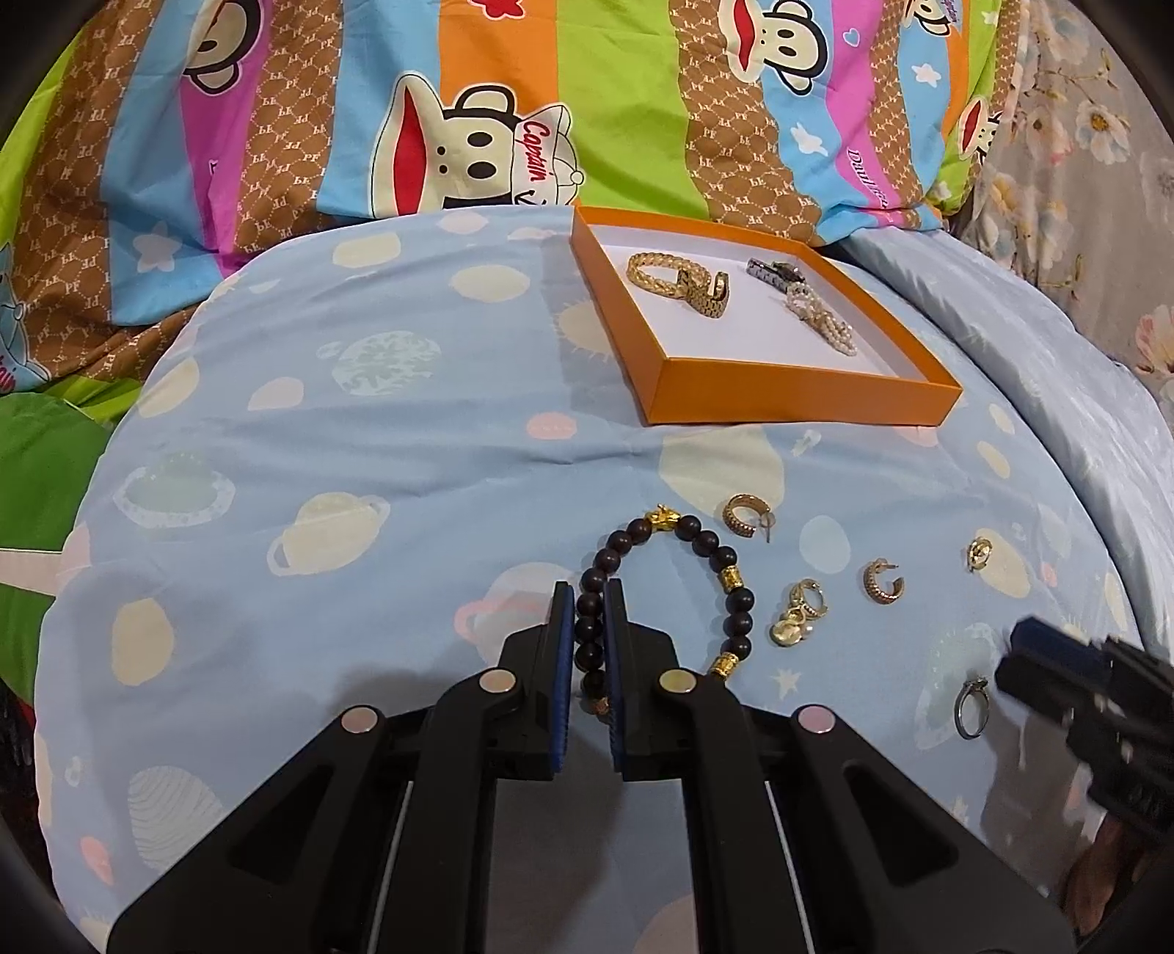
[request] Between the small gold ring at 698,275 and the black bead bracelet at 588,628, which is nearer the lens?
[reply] The black bead bracelet.
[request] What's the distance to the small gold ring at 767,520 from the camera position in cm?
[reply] 15.6 cm.
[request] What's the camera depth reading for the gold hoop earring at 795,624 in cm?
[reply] 12.9 cm.
